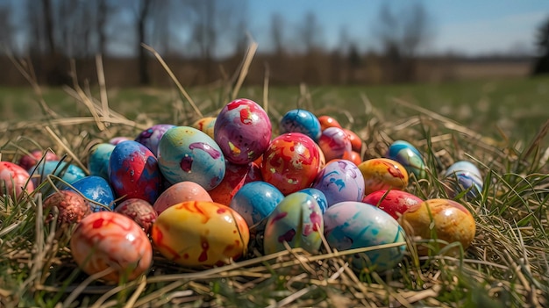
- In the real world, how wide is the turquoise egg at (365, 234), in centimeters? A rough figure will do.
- 4 centimeters
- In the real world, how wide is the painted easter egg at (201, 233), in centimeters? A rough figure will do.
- 4 centimeters
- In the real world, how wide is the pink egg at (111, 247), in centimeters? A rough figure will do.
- 4 centimeters
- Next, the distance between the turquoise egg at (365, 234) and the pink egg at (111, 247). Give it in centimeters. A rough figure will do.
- 15 centimeters
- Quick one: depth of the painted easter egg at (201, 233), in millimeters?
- 458 millimeters
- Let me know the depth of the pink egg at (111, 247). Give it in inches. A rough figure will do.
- 17 inches
